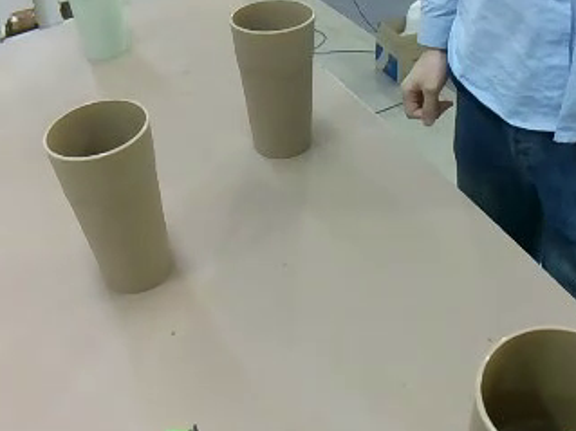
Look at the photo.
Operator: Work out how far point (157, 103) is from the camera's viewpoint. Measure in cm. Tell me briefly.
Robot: About 84.5 cm from the camera.
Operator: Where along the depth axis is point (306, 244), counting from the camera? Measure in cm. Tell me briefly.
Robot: Maybe 62.3 cm.
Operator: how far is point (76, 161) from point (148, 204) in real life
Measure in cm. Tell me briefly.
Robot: About 8.3 cm.
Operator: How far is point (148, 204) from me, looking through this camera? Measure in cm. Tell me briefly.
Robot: The depth is 53.7 cm.
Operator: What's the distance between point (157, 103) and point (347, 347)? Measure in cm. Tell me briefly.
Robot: About 46.7 cm apart.
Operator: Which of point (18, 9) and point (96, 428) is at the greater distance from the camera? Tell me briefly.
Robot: Point (18, 9) is further away.
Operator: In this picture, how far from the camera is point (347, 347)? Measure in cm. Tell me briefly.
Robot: 52.5 cm or so.
